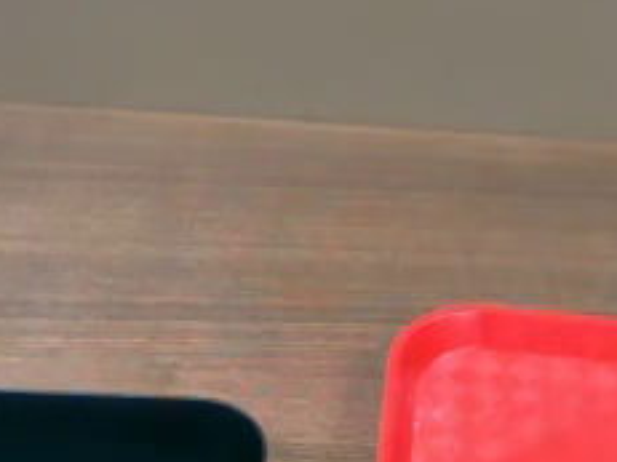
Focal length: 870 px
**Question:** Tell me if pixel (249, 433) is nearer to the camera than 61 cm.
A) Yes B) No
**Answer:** A) Yes

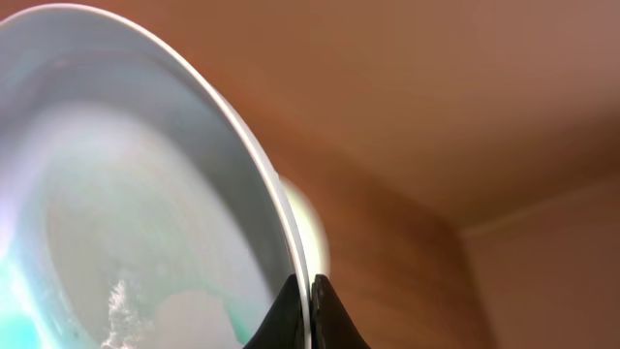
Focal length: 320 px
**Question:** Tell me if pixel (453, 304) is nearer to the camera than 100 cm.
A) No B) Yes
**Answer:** B) Yes

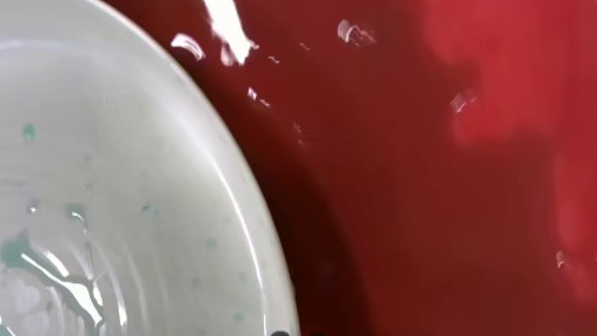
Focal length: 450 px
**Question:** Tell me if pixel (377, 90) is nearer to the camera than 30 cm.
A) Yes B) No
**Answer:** A) Yes

